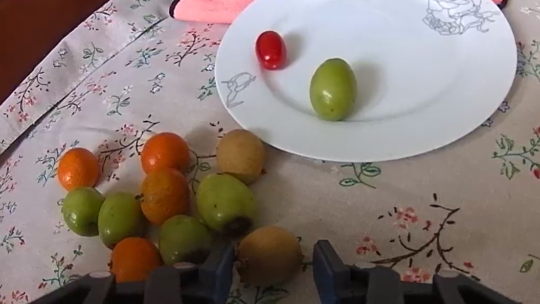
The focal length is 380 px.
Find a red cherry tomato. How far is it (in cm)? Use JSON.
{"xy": [270, 50], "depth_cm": 24.2}
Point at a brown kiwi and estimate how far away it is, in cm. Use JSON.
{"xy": [270, 254], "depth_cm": 15.4}
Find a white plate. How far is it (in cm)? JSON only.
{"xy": [430, 101], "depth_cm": 20.2}
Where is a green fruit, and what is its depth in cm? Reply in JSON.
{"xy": [332, 88], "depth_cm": 19.8}
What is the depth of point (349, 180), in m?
0.186
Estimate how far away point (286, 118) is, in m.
0.214
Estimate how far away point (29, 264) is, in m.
0.216
